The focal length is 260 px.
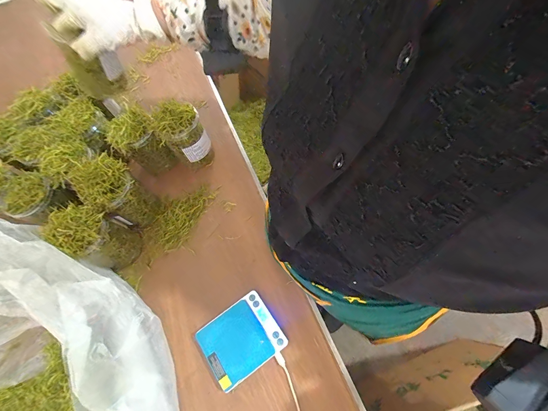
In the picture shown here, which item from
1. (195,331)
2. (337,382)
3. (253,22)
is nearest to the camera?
(253,22)

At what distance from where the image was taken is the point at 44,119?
1.726ft

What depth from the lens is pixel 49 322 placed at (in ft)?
1.175

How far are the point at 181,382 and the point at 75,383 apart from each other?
15.7 cm

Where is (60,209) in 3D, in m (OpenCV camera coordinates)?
(-0.352, 0.007, 0.431)

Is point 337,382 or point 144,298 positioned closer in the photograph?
point 337,382

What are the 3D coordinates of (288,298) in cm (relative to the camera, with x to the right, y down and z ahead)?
(2.5, 16.6, 46.8)

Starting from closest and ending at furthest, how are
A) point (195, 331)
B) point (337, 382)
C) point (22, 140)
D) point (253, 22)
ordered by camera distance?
point (253, 22) → point (337, 382) → point (195, 331) → point (22, 140)

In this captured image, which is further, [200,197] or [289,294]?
[200,197]

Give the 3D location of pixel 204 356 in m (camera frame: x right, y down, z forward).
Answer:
(-0.117, 0.252, 0.439)

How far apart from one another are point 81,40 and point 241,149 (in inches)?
12.71

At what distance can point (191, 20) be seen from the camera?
37.9cm

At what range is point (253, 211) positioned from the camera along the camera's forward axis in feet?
1.778

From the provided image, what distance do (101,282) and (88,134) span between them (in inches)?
11.70

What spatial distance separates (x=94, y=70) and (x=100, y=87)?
0.115 ft

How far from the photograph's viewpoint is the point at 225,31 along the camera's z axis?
39.5 cm

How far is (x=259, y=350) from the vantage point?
428 mm

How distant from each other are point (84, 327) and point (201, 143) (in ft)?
1.172

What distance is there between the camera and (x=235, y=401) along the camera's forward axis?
42.1 centimetres

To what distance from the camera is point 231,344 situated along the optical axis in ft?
1.429

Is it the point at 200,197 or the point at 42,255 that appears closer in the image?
the point at 42,255

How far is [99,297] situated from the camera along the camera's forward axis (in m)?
0.386

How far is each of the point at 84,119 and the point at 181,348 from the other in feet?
1.513
